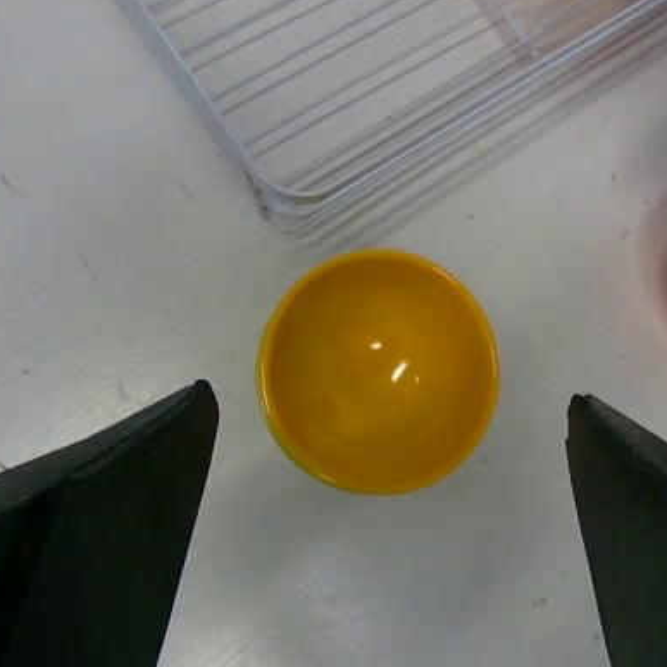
### As the camera sees it, how much left or right, up or down, and forward or back does the yellow bowl at (378,364) need to travel to get to the rack at (340,42)?
Left by 3 centimeters / up by 19 centimeters / forward by 6 centimeters

### Can you confirm whether the yellow bowl at (378,364) is narrower than 15 centimeters?
Yes

